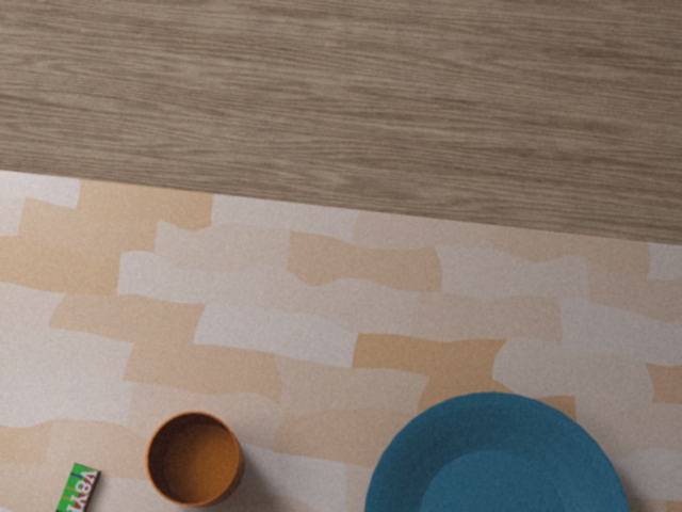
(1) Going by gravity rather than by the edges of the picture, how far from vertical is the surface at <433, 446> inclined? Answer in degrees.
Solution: 63
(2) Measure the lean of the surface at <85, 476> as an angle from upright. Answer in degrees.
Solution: 90
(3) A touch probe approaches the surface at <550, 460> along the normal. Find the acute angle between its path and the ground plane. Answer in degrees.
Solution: 69
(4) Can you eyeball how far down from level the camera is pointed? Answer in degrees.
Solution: 72
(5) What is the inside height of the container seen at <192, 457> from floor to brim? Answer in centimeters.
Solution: 5.9
